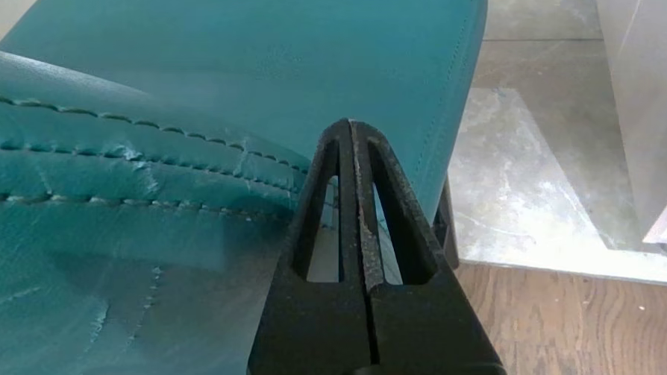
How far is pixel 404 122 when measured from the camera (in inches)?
9.02

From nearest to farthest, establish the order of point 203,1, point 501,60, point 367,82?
point 367,82 → point 203,1 → point 501,60

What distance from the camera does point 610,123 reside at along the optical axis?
0.937m

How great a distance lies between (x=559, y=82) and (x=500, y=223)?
36.5 centimetres

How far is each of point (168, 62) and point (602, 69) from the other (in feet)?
3.307

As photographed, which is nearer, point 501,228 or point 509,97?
point 501,228

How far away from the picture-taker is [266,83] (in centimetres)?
24.1

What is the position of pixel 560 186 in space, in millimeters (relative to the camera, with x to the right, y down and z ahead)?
(404, -3, 886)

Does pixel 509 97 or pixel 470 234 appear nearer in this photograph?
pixel 470 234

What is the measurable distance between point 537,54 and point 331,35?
957 millimetres

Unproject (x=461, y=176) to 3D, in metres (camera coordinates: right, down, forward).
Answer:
(0.241, -0.022, 0.933)

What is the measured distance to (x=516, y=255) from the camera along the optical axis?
831mm

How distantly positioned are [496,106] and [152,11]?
849 mm

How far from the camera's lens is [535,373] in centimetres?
73.2

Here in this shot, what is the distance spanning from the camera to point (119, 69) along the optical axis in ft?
0.876

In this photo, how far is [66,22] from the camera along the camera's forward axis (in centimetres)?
30.3

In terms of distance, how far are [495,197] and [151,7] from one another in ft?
2.424

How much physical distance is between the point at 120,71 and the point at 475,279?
2.278 feet

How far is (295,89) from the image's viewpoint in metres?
0.236

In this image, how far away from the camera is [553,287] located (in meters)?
0.793

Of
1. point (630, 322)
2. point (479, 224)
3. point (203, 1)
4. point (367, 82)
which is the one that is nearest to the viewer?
point (367, 82)

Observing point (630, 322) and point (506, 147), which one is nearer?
point (630, 322)

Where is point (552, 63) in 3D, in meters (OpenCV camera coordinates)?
(0.469, -0.268, 1.048)
